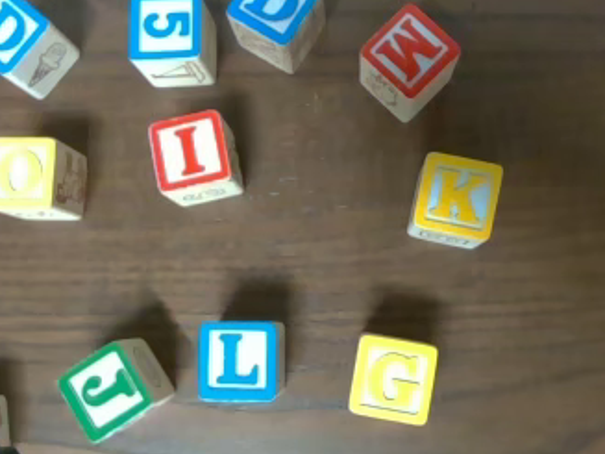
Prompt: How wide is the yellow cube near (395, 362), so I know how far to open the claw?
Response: 3.0 centimeters

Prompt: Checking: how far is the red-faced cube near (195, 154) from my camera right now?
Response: 24.2 centimeters

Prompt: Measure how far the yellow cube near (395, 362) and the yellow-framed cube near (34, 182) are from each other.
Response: 16.3 centimeters

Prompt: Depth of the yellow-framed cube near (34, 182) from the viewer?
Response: 24.5 centimeters

